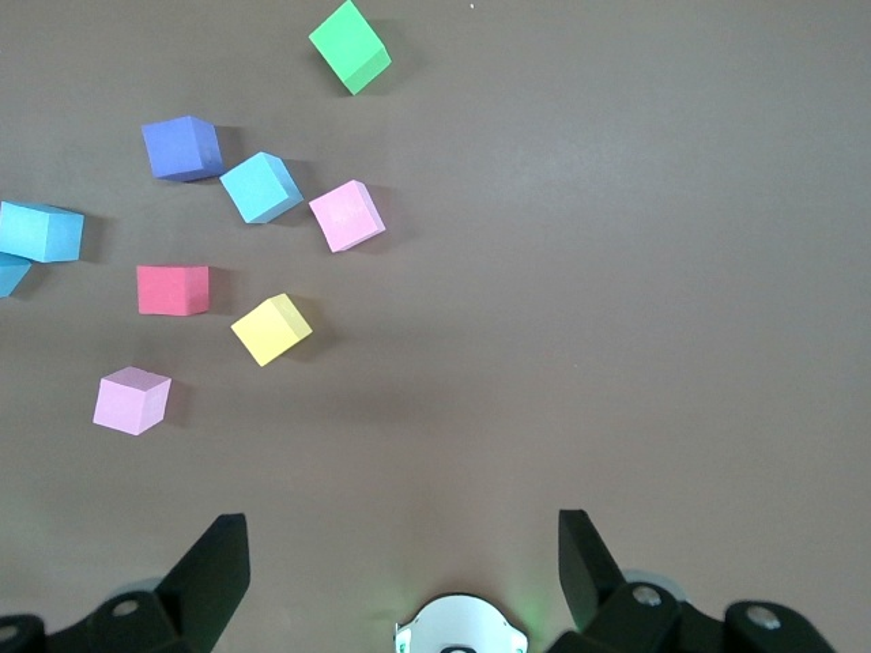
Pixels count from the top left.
If rows were numbered upward starting from the bottom edge, which of the pink block at pixel column 349, row 218 or the pink cube at pixel column 131, row 400 would be in a lower-numbered row?
the pink cube
If the pink cube at pixel column 131, row 400 were shoved sideways into the pink block at pixel column 349, row 218, which side of the pink cube at pixel column 131, row 400 would take the hit, right or left, as the camera sees it?
right
If this photo were printed on thin paper and viewed through the back against a light, would the pink cube at pixel column 131, row 400 appear to the left or right of the pink block at pixel column 349, row 218?
right
